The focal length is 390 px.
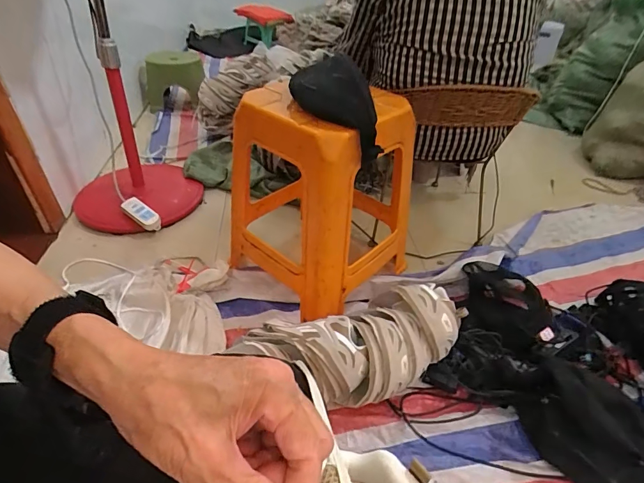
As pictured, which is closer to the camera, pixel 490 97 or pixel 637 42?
pixel 490 97

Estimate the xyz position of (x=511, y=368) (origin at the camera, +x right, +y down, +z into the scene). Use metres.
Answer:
(0.387, 0.258, 0.785)

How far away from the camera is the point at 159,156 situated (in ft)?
4.646

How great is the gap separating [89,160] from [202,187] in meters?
0.345

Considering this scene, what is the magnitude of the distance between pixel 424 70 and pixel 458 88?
0.088 metres

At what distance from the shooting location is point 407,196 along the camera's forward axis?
36.09 inches

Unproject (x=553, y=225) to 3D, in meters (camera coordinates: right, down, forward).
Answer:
(0.781, -0.053, 1.294)

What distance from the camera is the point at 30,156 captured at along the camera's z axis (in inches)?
39.31

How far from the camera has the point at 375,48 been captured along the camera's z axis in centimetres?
90.7

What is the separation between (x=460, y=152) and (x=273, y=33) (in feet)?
5.229

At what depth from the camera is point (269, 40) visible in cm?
218.1

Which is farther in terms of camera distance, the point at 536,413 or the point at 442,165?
the point at 442,165

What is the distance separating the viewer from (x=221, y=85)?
1.387m

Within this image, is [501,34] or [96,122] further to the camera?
[96,122]

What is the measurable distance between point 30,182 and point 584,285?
1534 millimetres

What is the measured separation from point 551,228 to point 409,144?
776 millimetres

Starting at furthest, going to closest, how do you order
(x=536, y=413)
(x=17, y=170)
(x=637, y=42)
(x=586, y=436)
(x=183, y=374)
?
(x=637, y=42), (x=17, y=170), (x=536, y=413), (x=586, y=436), (x=183, y=374)

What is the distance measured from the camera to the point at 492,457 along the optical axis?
71.3cm

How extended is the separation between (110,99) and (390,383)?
1.053 m

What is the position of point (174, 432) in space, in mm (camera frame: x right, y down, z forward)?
(-71, 92, 186)

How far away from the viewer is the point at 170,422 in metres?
0.187

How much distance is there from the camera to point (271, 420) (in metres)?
0.205

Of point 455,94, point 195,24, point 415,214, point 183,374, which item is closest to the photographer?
point 183,374
